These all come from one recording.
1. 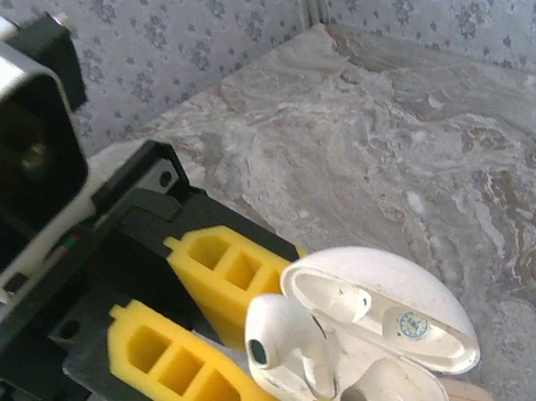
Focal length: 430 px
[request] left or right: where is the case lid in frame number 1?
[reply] right
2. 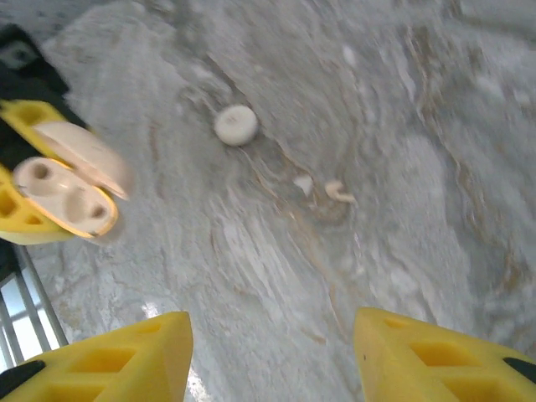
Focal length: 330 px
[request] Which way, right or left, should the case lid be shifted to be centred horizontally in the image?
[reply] right
